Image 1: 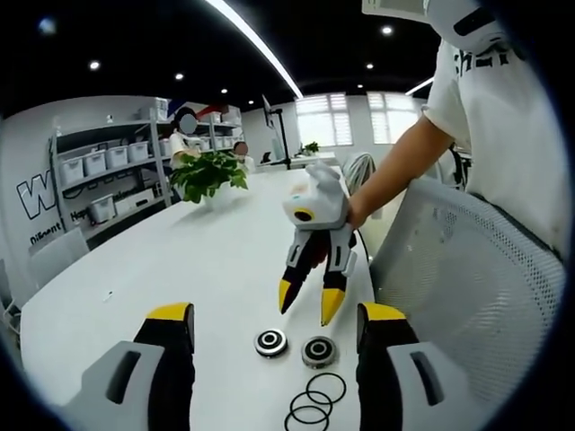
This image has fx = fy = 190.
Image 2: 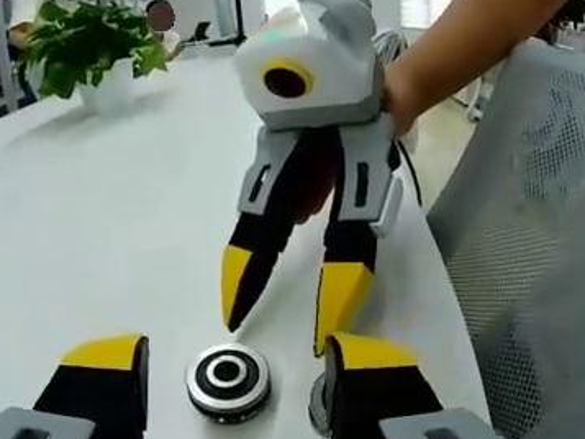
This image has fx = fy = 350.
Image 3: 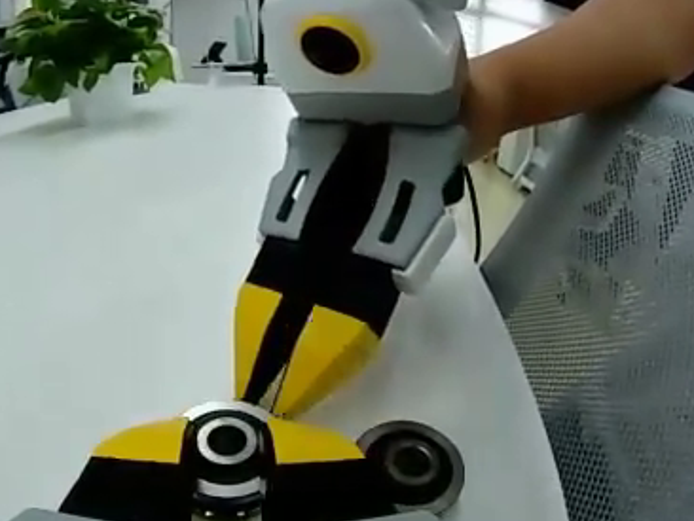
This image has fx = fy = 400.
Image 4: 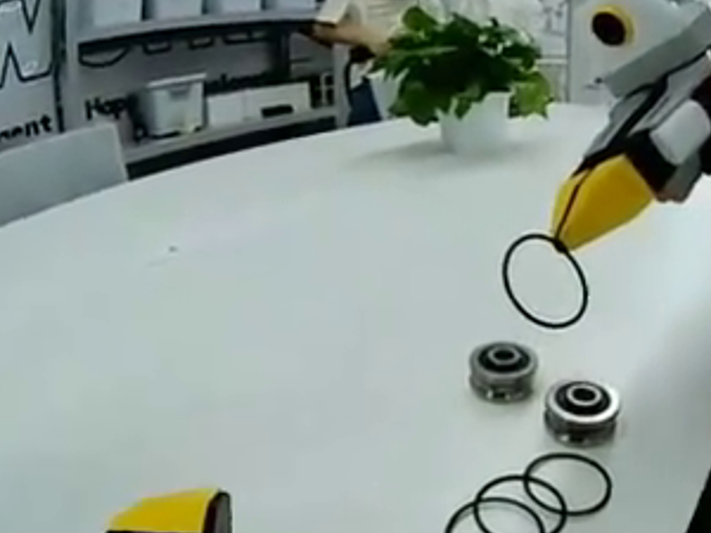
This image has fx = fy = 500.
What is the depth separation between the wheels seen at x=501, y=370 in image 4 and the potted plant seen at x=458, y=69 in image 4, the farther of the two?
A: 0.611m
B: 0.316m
A
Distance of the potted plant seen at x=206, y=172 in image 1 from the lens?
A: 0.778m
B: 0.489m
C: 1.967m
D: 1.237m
A
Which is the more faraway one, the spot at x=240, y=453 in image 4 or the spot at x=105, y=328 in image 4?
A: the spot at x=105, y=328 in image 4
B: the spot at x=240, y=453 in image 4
A
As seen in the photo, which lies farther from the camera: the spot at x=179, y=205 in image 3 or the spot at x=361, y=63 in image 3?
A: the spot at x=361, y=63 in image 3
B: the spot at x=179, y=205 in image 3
B
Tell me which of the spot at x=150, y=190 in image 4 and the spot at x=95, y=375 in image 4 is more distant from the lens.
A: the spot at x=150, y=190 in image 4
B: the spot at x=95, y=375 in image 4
A
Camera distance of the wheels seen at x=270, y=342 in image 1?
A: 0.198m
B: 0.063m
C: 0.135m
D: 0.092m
A
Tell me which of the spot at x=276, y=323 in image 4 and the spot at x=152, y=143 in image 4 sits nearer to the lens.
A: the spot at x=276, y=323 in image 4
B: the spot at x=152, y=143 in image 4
A
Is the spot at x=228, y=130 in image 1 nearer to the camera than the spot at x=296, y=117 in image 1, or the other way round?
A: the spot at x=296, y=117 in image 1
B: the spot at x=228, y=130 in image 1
B
